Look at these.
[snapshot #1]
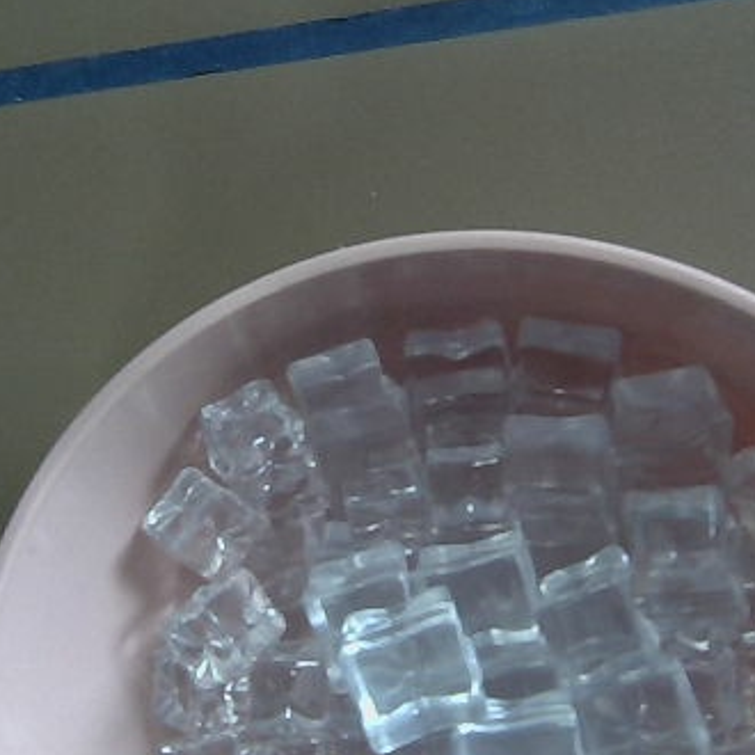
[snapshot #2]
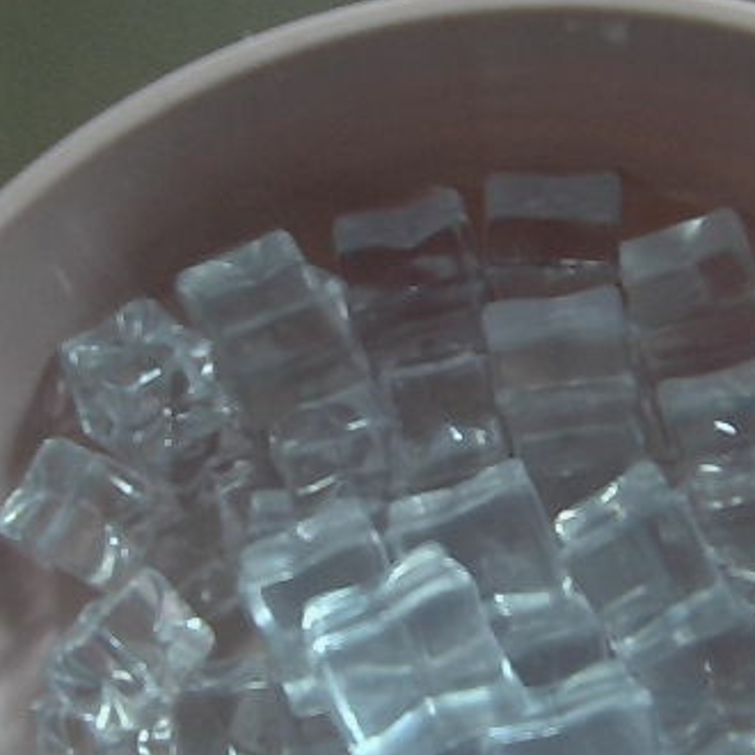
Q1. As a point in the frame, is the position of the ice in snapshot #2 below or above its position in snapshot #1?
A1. Above.

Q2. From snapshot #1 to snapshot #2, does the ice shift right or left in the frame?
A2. Right.

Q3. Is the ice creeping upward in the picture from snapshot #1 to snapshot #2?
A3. Yes.

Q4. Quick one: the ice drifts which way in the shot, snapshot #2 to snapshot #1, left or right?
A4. Left.

